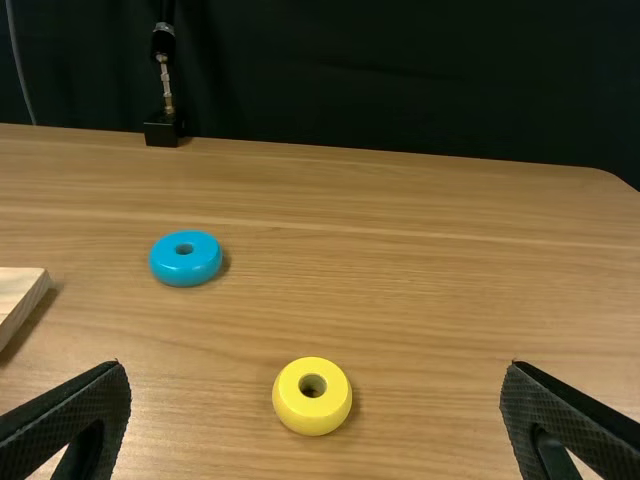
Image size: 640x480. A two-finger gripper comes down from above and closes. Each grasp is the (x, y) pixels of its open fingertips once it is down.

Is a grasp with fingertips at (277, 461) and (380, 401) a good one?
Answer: No

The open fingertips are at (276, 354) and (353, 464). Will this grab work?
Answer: Yes

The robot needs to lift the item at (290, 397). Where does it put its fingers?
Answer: [[256, 396], [366, 410]]

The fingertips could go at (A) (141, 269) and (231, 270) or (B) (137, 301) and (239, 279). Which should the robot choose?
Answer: A

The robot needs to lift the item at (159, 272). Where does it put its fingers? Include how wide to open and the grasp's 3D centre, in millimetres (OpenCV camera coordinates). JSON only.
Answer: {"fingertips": [[138, 271], [233, 256]], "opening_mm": 82, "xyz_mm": [-113, 20, 347]}

